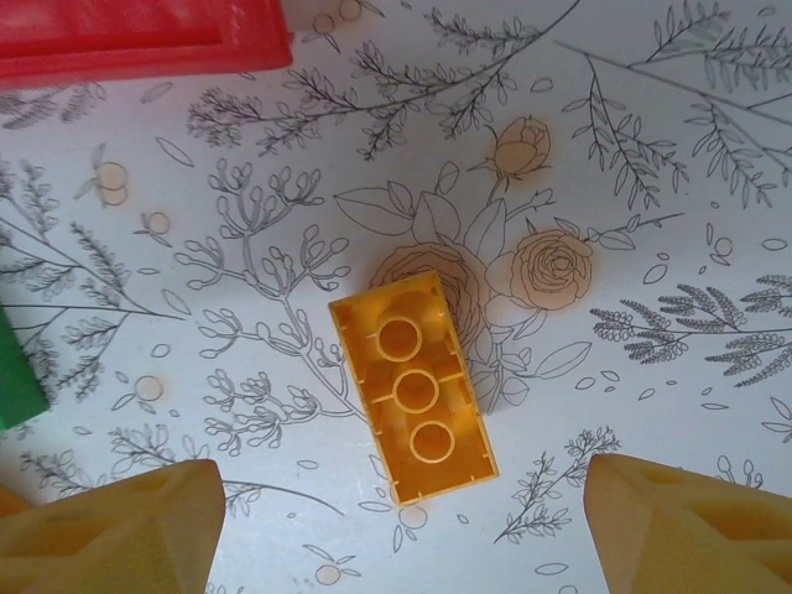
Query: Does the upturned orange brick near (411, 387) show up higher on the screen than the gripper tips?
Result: yes
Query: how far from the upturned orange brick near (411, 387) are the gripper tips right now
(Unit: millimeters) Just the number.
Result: 50
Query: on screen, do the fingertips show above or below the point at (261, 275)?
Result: below
